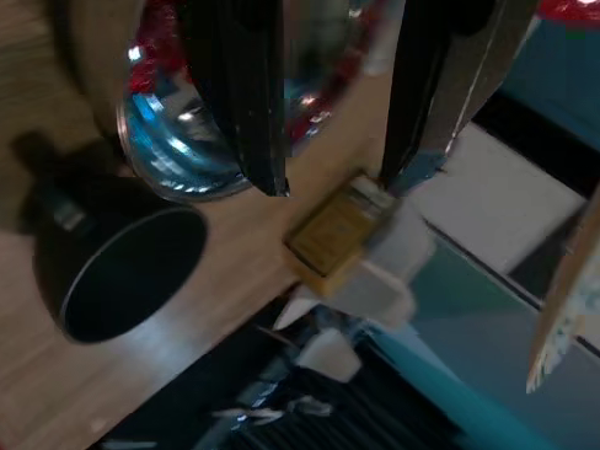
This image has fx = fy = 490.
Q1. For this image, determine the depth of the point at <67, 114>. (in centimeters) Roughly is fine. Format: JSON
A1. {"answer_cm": 23}

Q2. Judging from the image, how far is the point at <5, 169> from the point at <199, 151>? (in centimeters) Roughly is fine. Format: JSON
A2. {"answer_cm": 9}

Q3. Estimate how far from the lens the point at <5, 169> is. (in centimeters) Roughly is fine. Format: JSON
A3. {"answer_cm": 22}

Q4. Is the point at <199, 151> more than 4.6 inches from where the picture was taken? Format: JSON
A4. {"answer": true}

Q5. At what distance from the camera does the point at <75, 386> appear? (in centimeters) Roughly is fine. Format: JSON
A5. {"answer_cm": 40}

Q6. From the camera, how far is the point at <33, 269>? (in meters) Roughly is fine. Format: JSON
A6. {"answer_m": 0.27}

